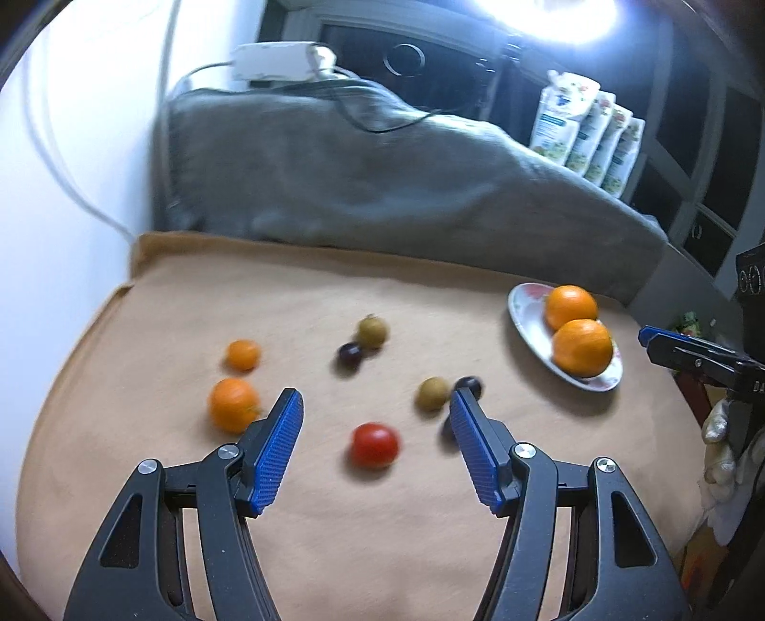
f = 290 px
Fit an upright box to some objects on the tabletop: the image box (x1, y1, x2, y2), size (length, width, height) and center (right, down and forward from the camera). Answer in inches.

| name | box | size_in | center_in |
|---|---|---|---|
| red tomato | [350, 423, 399, 469] | [1.2, 1.0, 0.9] | [-0.2, 3.5, 7.0] |

